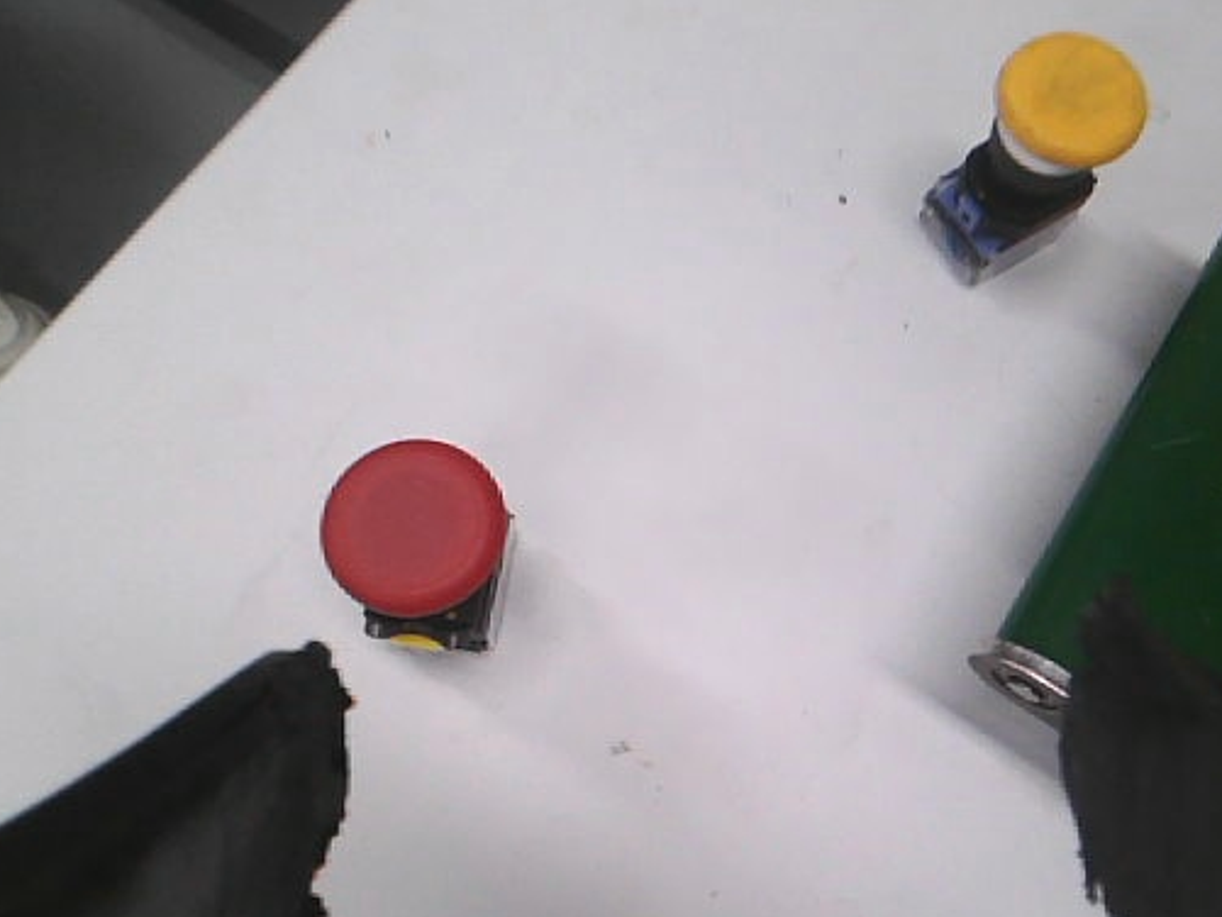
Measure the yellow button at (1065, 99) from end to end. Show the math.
Physical span ≈ 3.7 cm
Endpoints: (998, 99), (1145, 99)
Span in the image = 1145 - 998 = 147 px
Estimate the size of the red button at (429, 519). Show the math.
Physical span ≈ 3.8 cm
Endpoints: (330, 569), (496, 487)
Span in the image = sqrt((496 - 330)^2 + (569 - 487)^2) = 185 px
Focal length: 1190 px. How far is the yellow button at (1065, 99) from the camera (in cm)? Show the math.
Depth = focal length * physical span / span in the image = 1190 * 3.7 / 147 = 30.0 cm
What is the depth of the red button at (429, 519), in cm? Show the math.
Depth = focal length * physical span / span in the image = 1190 * 3.8 / 185 = 24.4 cm
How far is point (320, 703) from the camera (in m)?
0.11
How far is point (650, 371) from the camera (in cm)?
34.8
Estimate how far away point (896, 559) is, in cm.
33.7
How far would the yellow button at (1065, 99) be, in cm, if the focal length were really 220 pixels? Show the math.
Depth = focal length * physical span / span in the image = 220 * 3.7 / 147 = 5.5 cm
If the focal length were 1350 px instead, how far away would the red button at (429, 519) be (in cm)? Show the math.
Depth = focal length * physical span / span in the image = 1350 * 3.8 / 185 = 27.7 cm
